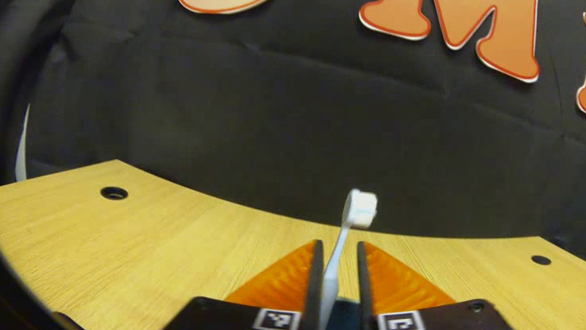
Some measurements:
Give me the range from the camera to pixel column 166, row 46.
~43.9cm.
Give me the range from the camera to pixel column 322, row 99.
~42.3cm.
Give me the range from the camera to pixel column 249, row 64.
~42.3cm.
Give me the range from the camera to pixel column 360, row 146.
~44.1cm.
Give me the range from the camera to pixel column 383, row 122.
~42.0cm.
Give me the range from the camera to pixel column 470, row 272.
~33.5cm.
